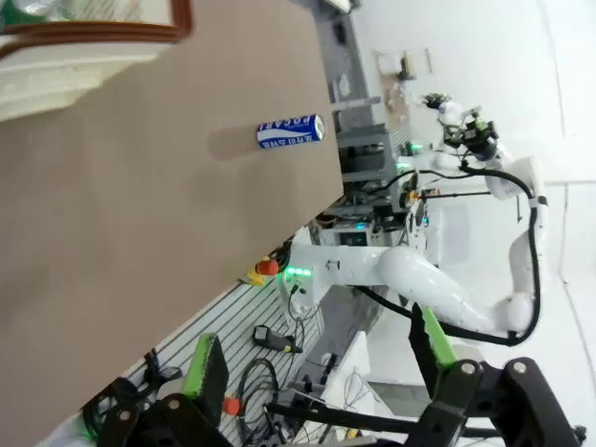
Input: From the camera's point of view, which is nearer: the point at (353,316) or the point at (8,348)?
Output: point at (8,348)
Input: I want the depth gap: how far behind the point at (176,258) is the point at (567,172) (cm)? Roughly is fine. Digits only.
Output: 261
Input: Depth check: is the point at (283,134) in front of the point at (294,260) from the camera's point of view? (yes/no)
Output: Yes.
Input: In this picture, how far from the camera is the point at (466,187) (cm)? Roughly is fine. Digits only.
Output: 297
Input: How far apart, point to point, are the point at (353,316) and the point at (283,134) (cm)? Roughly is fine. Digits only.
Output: 321
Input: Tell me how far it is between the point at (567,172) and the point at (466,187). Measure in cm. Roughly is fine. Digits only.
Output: 153
